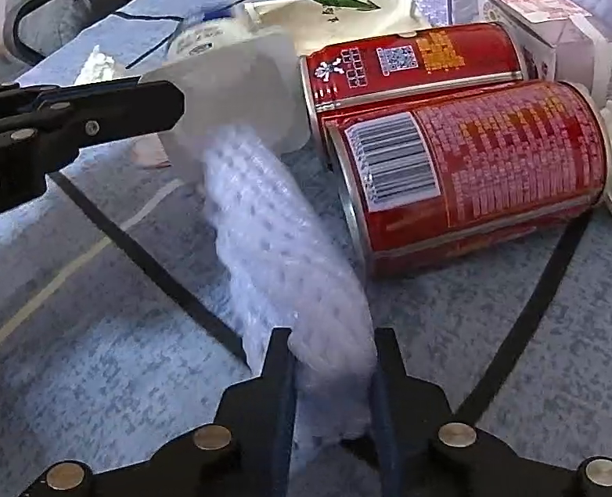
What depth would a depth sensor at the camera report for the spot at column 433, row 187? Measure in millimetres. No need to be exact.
Approx. 129 millimetres
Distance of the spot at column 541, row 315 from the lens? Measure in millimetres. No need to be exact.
Approx. 137 millimetres
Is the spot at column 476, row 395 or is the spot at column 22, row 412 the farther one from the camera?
The spot at column 22, row 412
